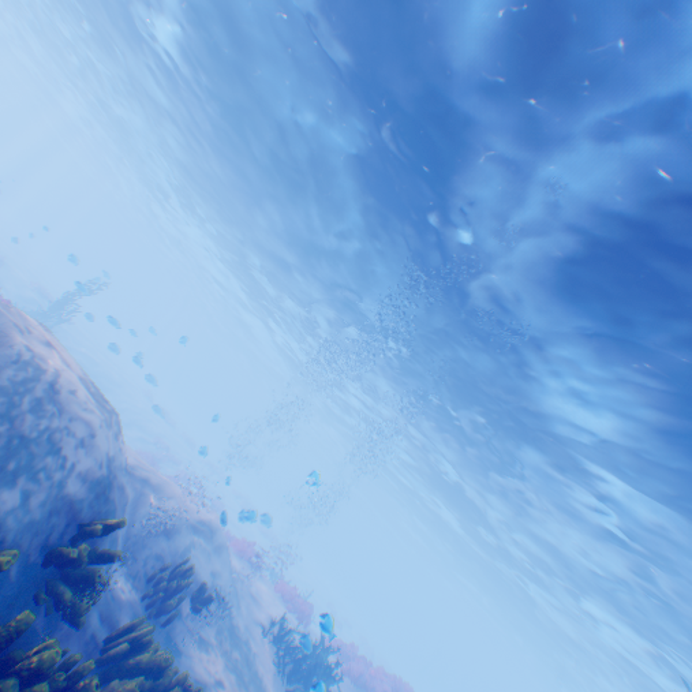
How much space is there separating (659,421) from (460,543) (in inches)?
1390

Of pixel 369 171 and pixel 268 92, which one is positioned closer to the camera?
pixel 369 171

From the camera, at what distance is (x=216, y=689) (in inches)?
324

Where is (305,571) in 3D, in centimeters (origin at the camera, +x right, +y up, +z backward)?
(-447, -2428, -4950)

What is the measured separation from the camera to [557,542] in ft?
78.0

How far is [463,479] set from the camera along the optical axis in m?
28.8

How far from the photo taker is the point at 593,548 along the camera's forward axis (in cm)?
2086

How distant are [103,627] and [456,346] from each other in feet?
46.3

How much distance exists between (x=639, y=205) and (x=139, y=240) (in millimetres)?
84450

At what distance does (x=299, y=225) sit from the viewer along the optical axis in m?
21.0

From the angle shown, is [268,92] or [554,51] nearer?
[554,51]

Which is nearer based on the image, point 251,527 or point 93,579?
point 93,579

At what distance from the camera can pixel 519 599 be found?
40033mm

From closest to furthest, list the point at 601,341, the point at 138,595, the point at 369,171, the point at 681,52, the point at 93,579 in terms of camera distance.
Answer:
1. the point at 93,579
2. the point at 681,52
3. the point at 138,595
4. the point at 601,341
5. the point at 369,171

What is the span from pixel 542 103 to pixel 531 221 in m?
2.89

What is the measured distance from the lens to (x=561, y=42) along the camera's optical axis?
7.30 m

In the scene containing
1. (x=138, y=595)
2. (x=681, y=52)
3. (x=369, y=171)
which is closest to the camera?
(x=681, y=52)

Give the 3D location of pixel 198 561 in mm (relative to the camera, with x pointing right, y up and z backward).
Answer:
(-3362, -4863, -10345)

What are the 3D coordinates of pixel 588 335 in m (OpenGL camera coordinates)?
(6.51, 0.34, -11.70)

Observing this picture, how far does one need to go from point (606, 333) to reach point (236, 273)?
31.9 m

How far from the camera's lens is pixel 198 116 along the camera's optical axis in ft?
69.5

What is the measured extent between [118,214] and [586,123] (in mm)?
85712

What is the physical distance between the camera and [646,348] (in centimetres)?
1061
